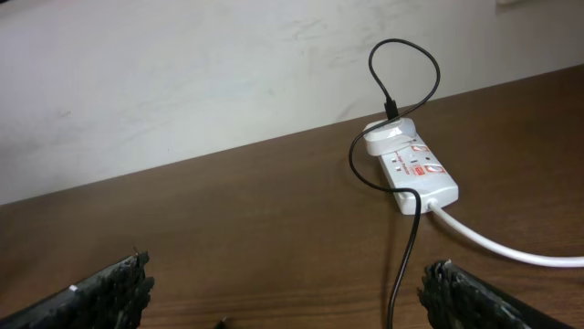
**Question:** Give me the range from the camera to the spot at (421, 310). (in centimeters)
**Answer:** Roughly 24.4 cm.

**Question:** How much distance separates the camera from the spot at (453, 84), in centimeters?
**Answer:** Roughly 56.6 cm.

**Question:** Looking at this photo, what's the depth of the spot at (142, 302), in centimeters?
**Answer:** Roughly 9.3 cm.

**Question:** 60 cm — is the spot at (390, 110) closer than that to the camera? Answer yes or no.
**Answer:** yes

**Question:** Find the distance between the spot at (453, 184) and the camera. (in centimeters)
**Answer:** Looks like 33.0 cm.

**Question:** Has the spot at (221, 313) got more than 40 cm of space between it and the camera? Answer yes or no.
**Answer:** no

